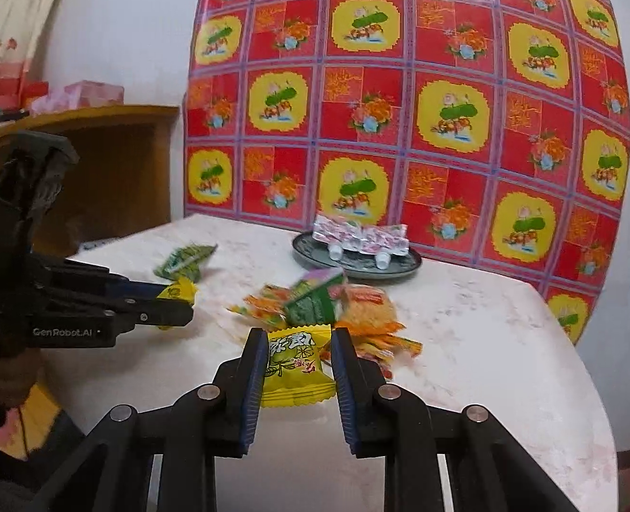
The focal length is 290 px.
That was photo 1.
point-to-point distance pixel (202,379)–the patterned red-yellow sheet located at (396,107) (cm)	44
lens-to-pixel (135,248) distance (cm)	37
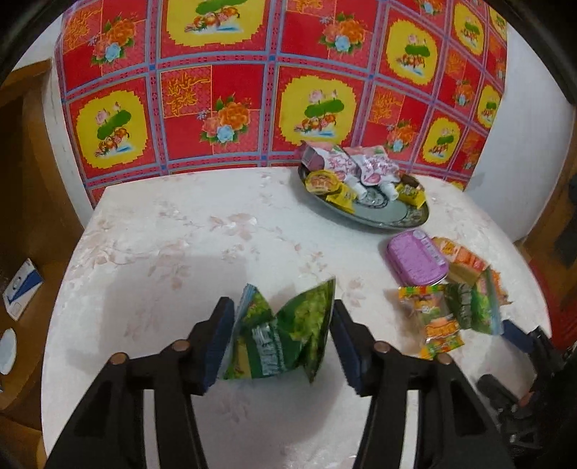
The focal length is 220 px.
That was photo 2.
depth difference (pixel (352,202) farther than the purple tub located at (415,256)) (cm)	7
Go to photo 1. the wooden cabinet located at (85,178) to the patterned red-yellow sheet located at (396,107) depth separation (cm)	22
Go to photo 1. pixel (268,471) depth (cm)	12
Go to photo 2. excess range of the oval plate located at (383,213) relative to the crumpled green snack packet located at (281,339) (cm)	14
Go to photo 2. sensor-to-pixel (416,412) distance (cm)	9
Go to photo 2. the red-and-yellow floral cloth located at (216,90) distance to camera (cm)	22
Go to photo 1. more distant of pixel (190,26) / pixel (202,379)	pixel (190,26)
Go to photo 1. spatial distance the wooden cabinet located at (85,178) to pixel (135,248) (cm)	51
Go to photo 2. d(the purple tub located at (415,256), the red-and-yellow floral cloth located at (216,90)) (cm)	29
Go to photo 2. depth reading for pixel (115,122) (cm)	20
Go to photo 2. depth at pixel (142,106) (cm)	20
